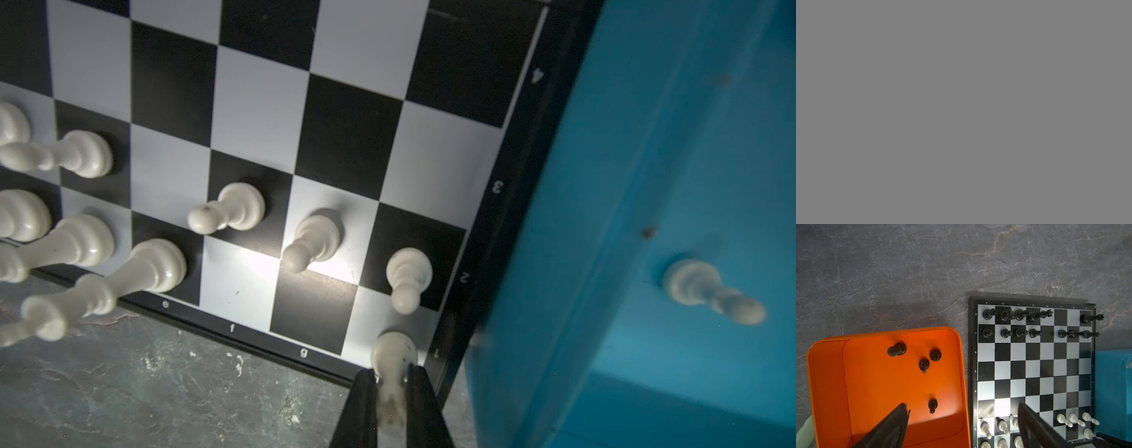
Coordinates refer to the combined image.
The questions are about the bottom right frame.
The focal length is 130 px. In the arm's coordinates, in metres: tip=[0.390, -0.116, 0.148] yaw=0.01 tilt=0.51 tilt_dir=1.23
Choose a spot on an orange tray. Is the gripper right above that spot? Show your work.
Orange tray: pixel (827, 378)
Where the gripper would land: (947, 367)
Offset right in the picture ≈ -0.162 m
Offset up in the picture ≈ 0.000 m
Picture right, in the arm's axes = (cos(yaw), sin(yaw)) = (cos(0.01), sin(0.01)) = (1.000, 0.010)
Picture up, in the arm's axes = (-sin(yaw), cos(yaw)) = (-0.010, 1.000)
Move = offset right × picture right + offset up × picture up = -0.162 × (1.000, 0.010) + 0.000 × (-0.010, 1.000) = (-0.162, -0.002) m
Target = tip + move = (0.390, -0.116) + (-0.162, -0.002) = (0.228, -0.118) m
Length of the move = √((-0.162)² + (-0.002)²) = 0.162 m
Lined up (within 0.02 m)? 0.162 ≥ 0.02, so no
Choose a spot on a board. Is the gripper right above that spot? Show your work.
Board: pixel (1033, 366)
Where the gripper would land: (947, 367)
Offset right in the picture ≈ 0.163 m
Offset up in the picture ≈ -0.002 m
Picture right, in the arm's axes = (cos(yaw), sin(yaw)) = (cos(0.01), sin(0.01)) = (1.000, 0.010)
Picture up, in the arm's axes = (-sin(yaw), cos(yaw)) = (-0.010, 1.000)
Move = offset right × picture right + offset up × picture up = 0.163 × (1.000, 0.010) + (-0.002) × (-0.010, 1.000) = (0.163, 0.000) m
Target = tip + move = (0.390, -0.116) + (0.163, 0.000) = (0.553, -0.116) m
Length of the move = √(0.163² + 0.000²) = 0.163 m
Lined up (within 0.02 m)? 0.163 ≥ 0.02, so no
